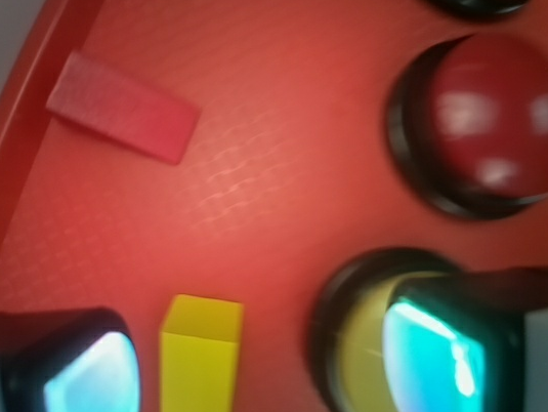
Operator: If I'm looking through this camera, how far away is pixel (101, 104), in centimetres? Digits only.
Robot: 14.1
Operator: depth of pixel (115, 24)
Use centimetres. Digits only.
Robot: 15.8
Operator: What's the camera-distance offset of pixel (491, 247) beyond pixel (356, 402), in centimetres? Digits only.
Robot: 4.3
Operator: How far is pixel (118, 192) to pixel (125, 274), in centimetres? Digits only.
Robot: 3.7
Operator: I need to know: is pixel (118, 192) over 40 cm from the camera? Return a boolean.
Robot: false
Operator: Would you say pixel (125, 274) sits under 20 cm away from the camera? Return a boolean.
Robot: true
